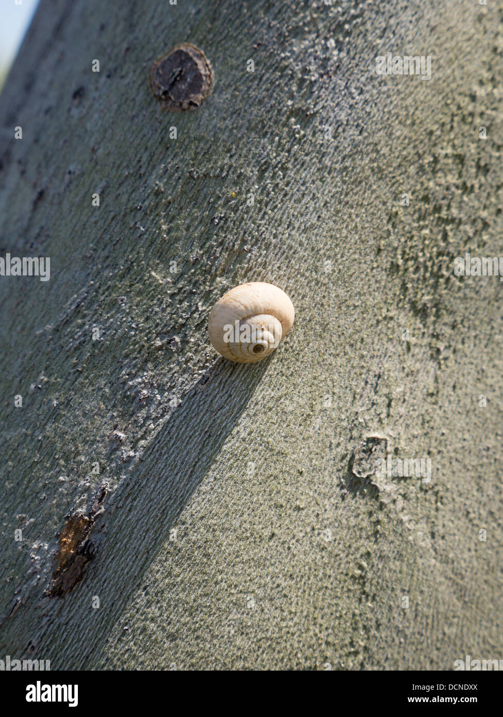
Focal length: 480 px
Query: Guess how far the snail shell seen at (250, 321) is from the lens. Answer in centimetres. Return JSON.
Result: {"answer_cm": 7.4}
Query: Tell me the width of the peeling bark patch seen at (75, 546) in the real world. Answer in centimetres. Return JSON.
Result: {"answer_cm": 0.6}
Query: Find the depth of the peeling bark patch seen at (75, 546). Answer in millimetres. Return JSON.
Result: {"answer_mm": 74}
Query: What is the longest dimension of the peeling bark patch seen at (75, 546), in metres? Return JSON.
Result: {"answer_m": 0.019}
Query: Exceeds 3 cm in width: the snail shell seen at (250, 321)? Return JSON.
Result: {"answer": false}
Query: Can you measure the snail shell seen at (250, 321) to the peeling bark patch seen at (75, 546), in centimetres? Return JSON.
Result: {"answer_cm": 4.4}
